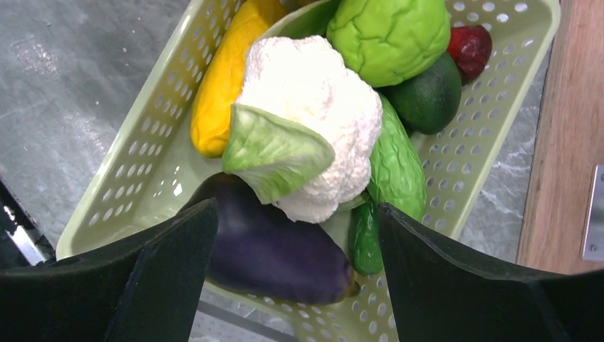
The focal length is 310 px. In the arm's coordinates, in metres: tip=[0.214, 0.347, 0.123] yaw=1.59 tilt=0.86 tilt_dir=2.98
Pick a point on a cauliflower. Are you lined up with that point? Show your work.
Cauliflower: at (300, 85)
Spot straight below the gripper: (292, 205)
Offset right in the picture: about 0.002 m
Offset up in the picture: about 0.058 m
Picture right, in the arm's axes = (cos(yaw), sin(yaw)) = (cos(1.59), sin(1.59)) = (-0.019, 1.000)
Picture up, in the arm's axes = (-sin(yaw), cos(yaw)) = (-1.000, -0.019)
Move = offset right * picture right + offset up * picture up = 0.002 * (-0.019, 1.000) + 0.058 * (-1.000, -0.019) = (-0.058, 0.001) m
Target = tip + move = (0.214, 0.347) + (-0.058, 0.001) = (0.156, 0.348) m
Length of the move = sqrt((-0.058)^2 + 0.001^2) = 0.058 m
Lined up (within 0.02 m)? 0.058 >= 0.02, so no
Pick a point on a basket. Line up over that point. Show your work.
Basket: at (154, 169)
Spot straight below the gripper: (292, 205)
Offset right in the picture: about -0.090 m
Offset up in the picture: about 0.018 m
Picture right, in the arm's axes = (cos(yaw), sin(yaw)) = (cos(1.59), sin(1.59)) = (-0.019, 1.000)
Picture up, in the arm's axes = (-sin(yaw), cos(yaw)) = (-1.000, -0.019)
Move = offset right * picture right + offset up * picture up = -0.090 * (-0.019, 1.000) + 0.018 * (-1.000, -0.019) = (-0.016, -0.090) m
Target = tip + move = (0.214, 0.347) + (-0.016, -0.090) = (0.198, 0.257) m
Length of the move = sqrt((-0.016)^2 + (-0.090)^2) = 0.091 m
Lined up already (within 0.02 m)? 0.091 >= 0.02, so no
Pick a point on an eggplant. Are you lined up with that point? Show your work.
Eggplant: at (278, 259)
Spot straight below the gripper: (292, 205)
Offset right in the picture: about -0.004 m
Offset up in the picture: about -0.039 m
Picture right, in the arm's axes = (cos(yaw), sin(yaw)) = (cos(1.59), sin(1.59)) = (-0.019, 1.000)
Picture up, in the arm's axes = (-sin(yaw), cos(yaw)) = (-1.000, -0.019)
Move = offset right * picture right + offset up * picture up = -0.004 * (-0.019, 1.000) + (-0.039) * (-1.000, -0.019) = (0.039, -0.003) m
Target = tip + move = (0.214, 0.347) + (0.039, -0.003) = (0.253, 0.344) m
Length of the move = sqrt(0.039^2 + (-0.003)^2) = 0.039 m
Lined up (within 0.02 m)? 0.039 >= 0.02, so no
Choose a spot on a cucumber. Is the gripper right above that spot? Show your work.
Cucumber: at (363, 244)
Spot straight below the gripper: (292, 205)
Offset right in the picture: about 0.067 m
Offset up in the picture: about -0.041 m
Picture right, in the arm's axes = (cos(yaw), sin(yaw)) = (cos(1.59), sin(1.59)) = (-0.019, 1.000)
Picture up, in the arm's axes = (-sin(yaw), cos(yaw)) = (-1.000, -0.019)
Move = offset right * picture right + offset up * picture up = 0.067 * (-0.019, 1.000) + (-0.041) * (-1.000, -0.019) = (0.040, 0.068) m
Target = tip + move = (0.214, 0.347) + (0.040, 0.068) = (0.254, 0.415) m
Length of the move = sqrt(0.040^2 + 0.068^2) = 0.079 m
Lined up (within 0.02 m)? 0.079 >= 0.02, so no
